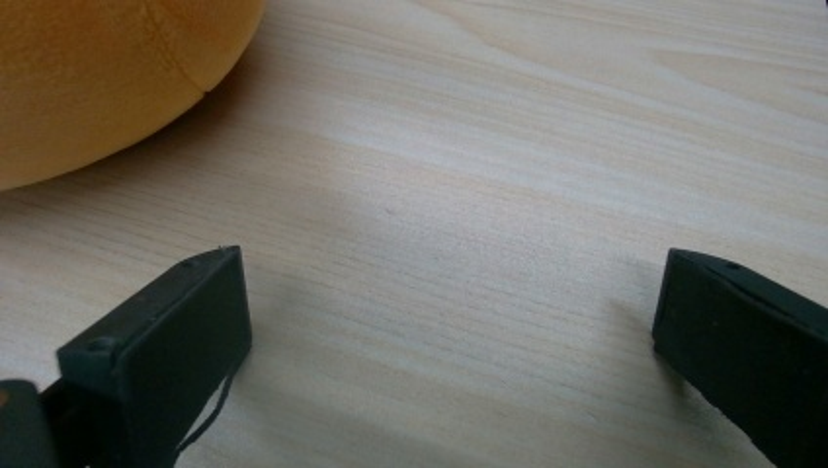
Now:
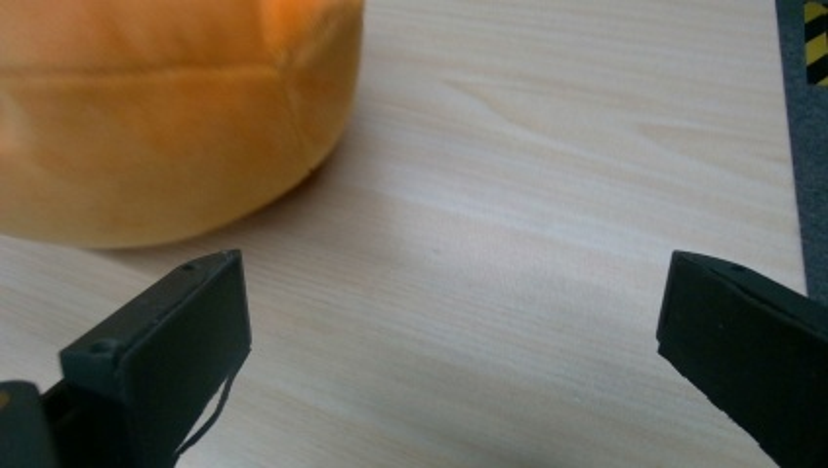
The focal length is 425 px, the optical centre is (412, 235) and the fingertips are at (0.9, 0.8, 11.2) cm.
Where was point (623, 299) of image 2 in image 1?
[648, 273]
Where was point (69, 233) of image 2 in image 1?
out of view
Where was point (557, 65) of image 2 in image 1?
out of view
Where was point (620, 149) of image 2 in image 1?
[633, 81]
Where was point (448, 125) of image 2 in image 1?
[406, 49]
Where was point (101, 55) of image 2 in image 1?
out of view
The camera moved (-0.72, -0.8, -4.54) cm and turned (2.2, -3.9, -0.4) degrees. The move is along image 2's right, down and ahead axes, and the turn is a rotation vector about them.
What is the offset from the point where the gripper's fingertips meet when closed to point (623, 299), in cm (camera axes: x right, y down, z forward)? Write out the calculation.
Same point in image 1: (648, 273)
Lens distortion: small
Without the rotation = (648, 273) rotated by (-2.2, 3.9, 0.4) degrees = (688, 293)
Parallax in x = 688 - 623 = 65 px
Pixels from centre = 688 - 412 = 276 px
Depth = (focal length · move right - pixels from centre · move ahead) / parallax = (425 · (-0.72) - 276 · (-4.54)) / 65 = (-306 - (-1253.04)) / 65 = 947.04 / 65 = 14.6 cm
Right of the camera = (x - centre x) · depth / focal length = (623 - 412) · 14.6 / 425 = 7.2 cm
Down from the camera = (y - centre y) · depth / focal length = (299 - 235) · 14.6 / 425 = 2.2 cm
Offset = (right, down, depth) - fingertips = (7.2, 2.2, 14.6) - (0.9, 0.8, 11.2) = (6.3, 1.4, 3.4) cm
Would the fingertips close on that exact spot? no
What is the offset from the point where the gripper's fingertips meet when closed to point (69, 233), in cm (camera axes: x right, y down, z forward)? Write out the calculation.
Same point in image 1: out of view, so can't triangulate
Estimated depth ≈ 12.2 cm
Right of the camera ≈ -10.0 cm
Down from the camera ≈ -0.1 cm
Offset = (right, down, depth) - fingertips = (-10.0, -0.1, 12.2) - (0.9, 0.8, 11.2) = (-10.9, -0.9, 1.0) cm
Would the fingertips close on that exact spot? no
